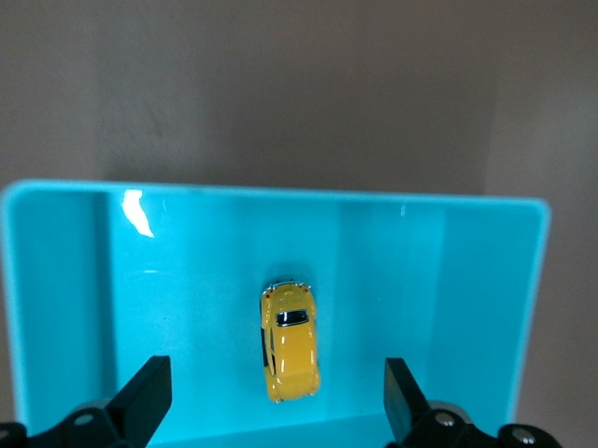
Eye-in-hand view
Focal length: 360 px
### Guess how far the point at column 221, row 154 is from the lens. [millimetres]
279

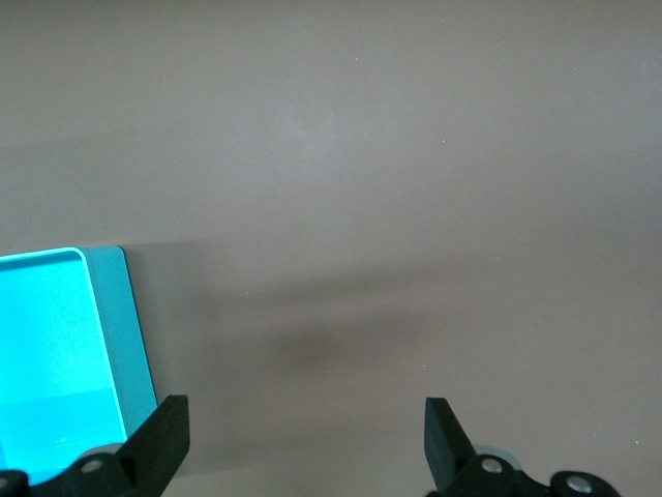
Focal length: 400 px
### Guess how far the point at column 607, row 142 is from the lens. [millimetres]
525

